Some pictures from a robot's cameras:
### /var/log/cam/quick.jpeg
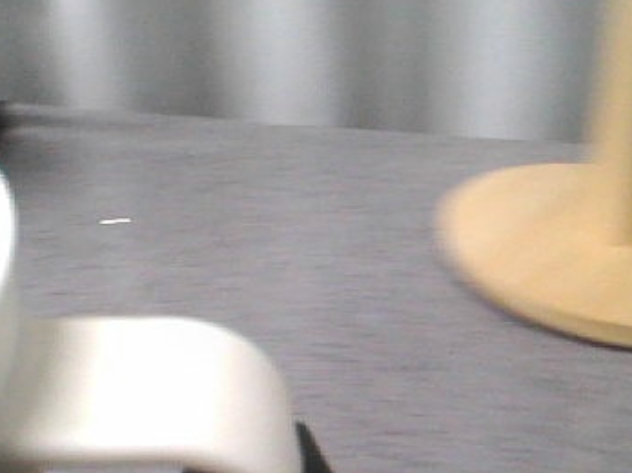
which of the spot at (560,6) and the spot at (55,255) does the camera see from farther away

the spot at (560,6)

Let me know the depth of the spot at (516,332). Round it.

33 centimetres

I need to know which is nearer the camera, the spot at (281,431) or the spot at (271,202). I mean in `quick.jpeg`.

the spot at (281,431)

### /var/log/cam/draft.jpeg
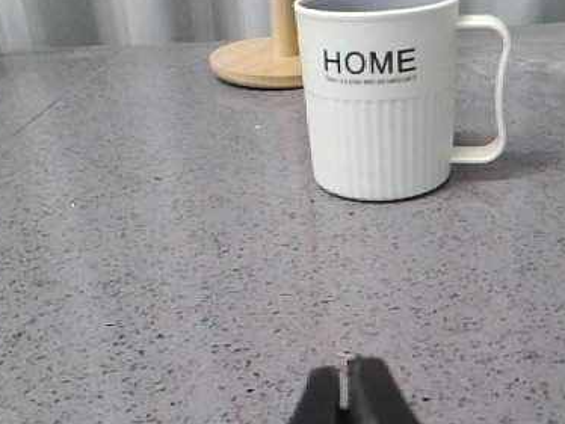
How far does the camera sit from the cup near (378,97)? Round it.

36 centimetres

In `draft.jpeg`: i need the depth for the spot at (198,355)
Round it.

28 centimetres

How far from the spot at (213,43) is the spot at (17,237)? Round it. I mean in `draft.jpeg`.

42 centimetres

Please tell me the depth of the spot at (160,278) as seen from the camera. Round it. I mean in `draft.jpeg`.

33 centimetres

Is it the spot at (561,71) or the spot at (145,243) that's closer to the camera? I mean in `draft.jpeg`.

the spot at (145,243)

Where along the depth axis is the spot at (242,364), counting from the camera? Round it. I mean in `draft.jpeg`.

27 centimetres

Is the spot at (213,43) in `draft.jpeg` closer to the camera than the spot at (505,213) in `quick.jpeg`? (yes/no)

no

